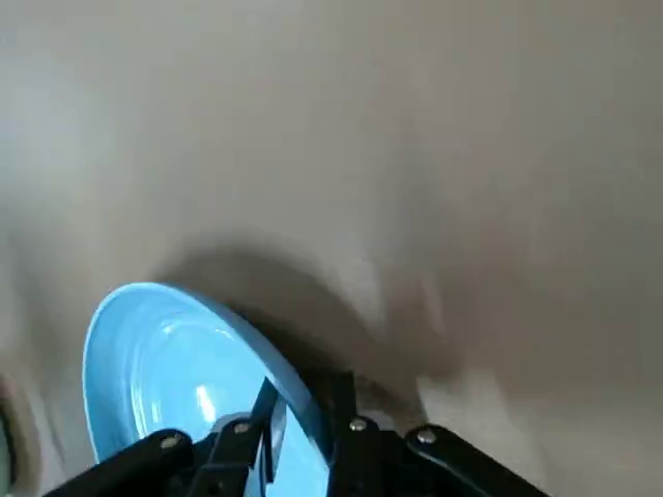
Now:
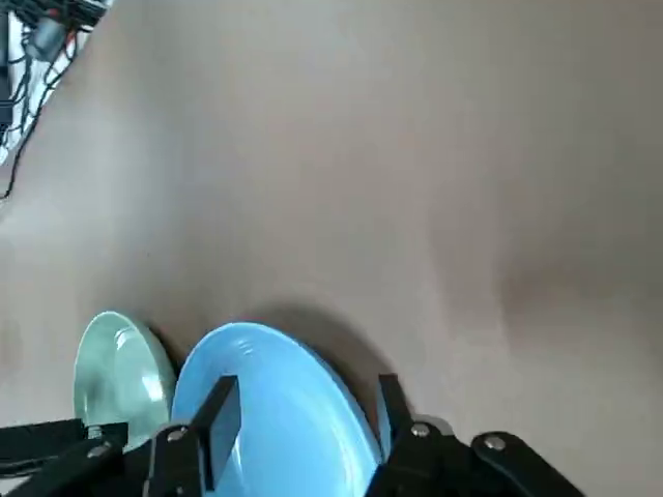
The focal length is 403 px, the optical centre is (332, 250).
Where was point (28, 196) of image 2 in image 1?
out of view
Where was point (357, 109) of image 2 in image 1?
[98, 18]
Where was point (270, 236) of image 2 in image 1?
[60, 174]
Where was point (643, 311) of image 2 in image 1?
[329, 204]
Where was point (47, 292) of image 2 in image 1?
out of view
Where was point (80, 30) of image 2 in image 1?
out of view
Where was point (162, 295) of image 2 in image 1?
out of view
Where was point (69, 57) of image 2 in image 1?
out of view
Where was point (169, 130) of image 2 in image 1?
out of view
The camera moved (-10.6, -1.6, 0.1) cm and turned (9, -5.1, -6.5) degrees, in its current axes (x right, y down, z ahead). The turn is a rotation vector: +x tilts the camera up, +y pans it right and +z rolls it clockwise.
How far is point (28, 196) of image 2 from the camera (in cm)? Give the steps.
Match in image 1: out of view, so can't triangulate
Depth ≈ 60.5 cm
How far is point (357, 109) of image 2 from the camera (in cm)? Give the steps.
Match in image 1: (98, 18)
Lens distortion: small
Without the rotation = (98, 18) rotated by (-9, 5.1, 6.5) degrees = (180, 84)
Parallax in x = 180 − 357 = -177 px
Pixels from centre = 180 − 332 = -152 px
Depth = (focal length × move right − pixels from centre × move ahead) / parallax = (403 × (-10.6) − (-152) × 0.1) / (-177) = (-4271.8 − (-15.2)) / (-177) = -4256.6 / (-177) = 24.0 cm
